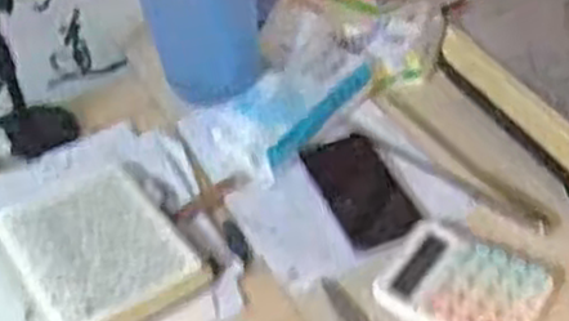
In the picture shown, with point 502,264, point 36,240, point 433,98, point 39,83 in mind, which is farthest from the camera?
point 39,83

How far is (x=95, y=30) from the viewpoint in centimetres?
133.7

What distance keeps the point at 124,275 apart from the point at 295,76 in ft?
0.934

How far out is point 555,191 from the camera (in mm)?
966

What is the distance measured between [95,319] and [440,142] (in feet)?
1.374

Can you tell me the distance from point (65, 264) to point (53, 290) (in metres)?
0.031

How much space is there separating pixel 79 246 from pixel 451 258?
367 mm

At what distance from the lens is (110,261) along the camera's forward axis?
955 mm

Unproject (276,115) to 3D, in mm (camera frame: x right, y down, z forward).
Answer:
(-9, -49, 1034)

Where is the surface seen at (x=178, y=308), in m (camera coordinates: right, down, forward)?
(-0.099, 0.139, 0.921)

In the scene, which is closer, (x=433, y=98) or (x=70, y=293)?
(x=70, y=293)

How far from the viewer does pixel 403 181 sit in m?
1.000

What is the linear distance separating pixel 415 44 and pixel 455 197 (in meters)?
0.241

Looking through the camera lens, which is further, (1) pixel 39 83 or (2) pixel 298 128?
(1) pixel 39 83

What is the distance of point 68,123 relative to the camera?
115.4 centimetres

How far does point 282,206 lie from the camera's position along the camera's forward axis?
101.3 centimetres

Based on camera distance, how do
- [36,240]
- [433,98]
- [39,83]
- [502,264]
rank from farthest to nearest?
1. [39,83]
2. [433,98]
3. [36,240]
4. [502,264]

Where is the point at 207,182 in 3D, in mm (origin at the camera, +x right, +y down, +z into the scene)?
(-84, 24, 1066)

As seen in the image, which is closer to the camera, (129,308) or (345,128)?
(129,308)

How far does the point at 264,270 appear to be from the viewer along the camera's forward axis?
37.19 inches

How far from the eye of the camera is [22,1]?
128.7 centimetres

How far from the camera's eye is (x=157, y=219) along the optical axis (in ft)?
3.221

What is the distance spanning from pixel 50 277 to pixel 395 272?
13.14 inches
